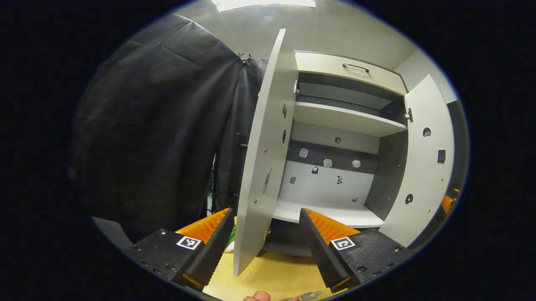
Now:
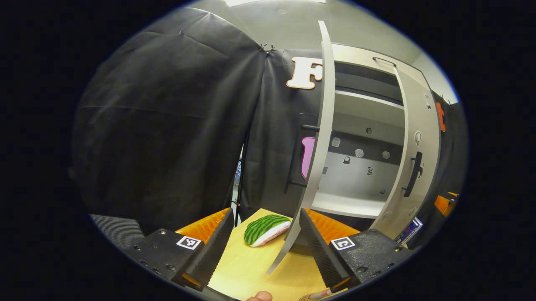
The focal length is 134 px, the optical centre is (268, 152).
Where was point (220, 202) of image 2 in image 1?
[195, 209]
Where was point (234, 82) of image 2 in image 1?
[207, 94]
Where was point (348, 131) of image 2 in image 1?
[315, 141]
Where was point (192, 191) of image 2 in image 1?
[166, 200]
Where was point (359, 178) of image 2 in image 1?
[329, 187]
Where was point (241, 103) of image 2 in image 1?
[212, 115]
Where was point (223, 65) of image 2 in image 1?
[197, 76]
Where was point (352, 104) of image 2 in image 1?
[318, 115]
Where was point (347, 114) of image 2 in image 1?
[316, 125]
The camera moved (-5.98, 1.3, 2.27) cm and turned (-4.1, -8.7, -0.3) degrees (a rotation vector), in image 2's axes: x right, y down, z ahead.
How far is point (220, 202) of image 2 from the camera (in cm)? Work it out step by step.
Match in image 1: (195, 209)
Lens distortion: too large to triangulate
Estimated depth ≈ 72.2 cm
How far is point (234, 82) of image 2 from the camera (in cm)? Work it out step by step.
Match in image 1: (207, 94)
Lens distortion: too large to triangulate
Estimated depth ≈ 61.3 cm
